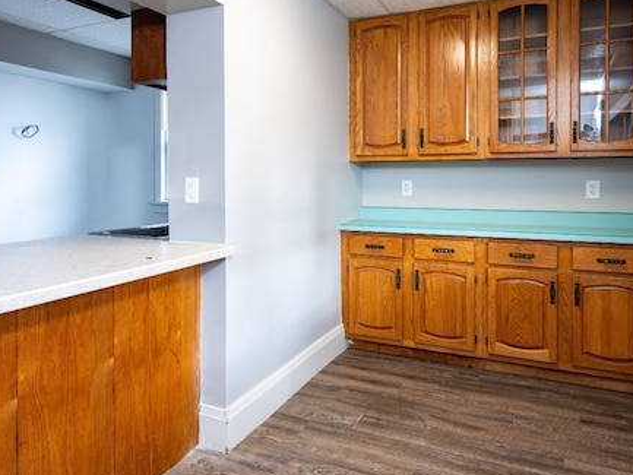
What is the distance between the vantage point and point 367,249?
3.49m

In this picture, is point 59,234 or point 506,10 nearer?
point 506,10

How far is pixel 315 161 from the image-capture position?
3.14 metres

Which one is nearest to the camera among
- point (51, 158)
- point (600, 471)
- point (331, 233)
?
point (600, 471)

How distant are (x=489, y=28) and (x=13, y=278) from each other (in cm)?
288

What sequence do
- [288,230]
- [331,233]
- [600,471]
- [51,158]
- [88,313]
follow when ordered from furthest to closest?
[51,158] > [331,233] > [288,230] > [600,471] > [88,313]

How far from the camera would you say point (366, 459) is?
2161 mm

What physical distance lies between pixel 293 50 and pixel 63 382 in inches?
77.2

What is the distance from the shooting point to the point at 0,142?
14.6 feet

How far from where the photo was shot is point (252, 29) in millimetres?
2423

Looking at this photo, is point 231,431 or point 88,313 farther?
point 231,431

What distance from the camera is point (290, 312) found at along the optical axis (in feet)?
9.35

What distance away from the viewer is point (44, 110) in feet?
15.8

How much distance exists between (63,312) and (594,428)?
2271 mm

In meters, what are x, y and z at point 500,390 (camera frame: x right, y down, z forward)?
(0.99, 0.83, 2.91)

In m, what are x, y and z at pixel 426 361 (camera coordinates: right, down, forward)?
(0.69, 0.78, 3.38)

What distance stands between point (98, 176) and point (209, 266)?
357 centimetres

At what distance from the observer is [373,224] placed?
3.56 m

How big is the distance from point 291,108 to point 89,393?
171 centimetres

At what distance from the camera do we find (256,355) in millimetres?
2502

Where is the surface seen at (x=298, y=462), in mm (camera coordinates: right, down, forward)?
(-70, 900, 2138)

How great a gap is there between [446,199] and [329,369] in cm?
142

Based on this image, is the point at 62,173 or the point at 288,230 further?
the point at 62,173
